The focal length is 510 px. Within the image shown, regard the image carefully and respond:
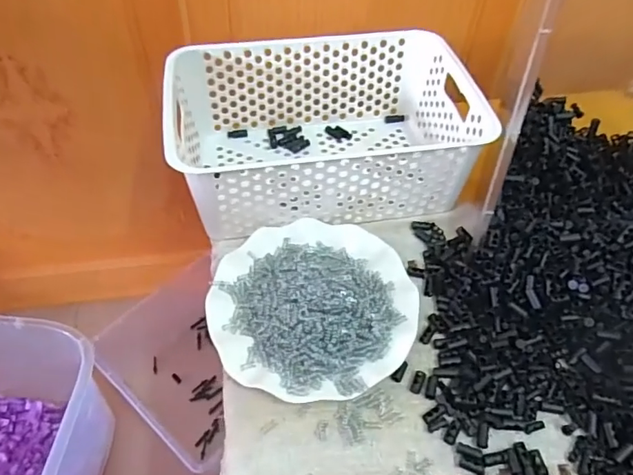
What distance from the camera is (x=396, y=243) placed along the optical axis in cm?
52.1

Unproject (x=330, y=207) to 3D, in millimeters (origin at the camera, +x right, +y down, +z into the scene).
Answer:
(14, -30, 506)

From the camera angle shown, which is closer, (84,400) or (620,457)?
(620,457)

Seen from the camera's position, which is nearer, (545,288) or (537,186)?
(545,288)

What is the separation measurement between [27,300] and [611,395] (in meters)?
0.955

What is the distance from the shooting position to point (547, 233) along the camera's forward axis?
0.461 metres

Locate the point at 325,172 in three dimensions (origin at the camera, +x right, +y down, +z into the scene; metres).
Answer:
(0.008, -0.059, 0.460)

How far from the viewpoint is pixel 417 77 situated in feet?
1.992

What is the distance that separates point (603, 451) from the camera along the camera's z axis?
1.274 feet

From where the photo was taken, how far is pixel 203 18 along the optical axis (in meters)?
0.626

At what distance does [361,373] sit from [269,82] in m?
0.354

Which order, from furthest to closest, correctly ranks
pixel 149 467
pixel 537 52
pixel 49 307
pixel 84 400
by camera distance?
pixel 49 307 → pixel 149 467 → pixel 84 400 → pixel 537 52

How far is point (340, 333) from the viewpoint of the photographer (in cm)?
42.2

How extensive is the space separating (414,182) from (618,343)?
0.225 m

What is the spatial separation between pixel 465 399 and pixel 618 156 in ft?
1.040

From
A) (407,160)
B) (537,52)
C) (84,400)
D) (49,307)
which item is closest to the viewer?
(537,52)

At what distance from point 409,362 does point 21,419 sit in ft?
2.426

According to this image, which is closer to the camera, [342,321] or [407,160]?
[342,321]

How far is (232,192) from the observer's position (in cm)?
45.9

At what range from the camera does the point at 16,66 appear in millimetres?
632

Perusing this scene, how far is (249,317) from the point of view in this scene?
0.445 m

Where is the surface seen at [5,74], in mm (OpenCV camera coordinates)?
(-391, -205, 634)

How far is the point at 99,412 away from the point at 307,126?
540mm
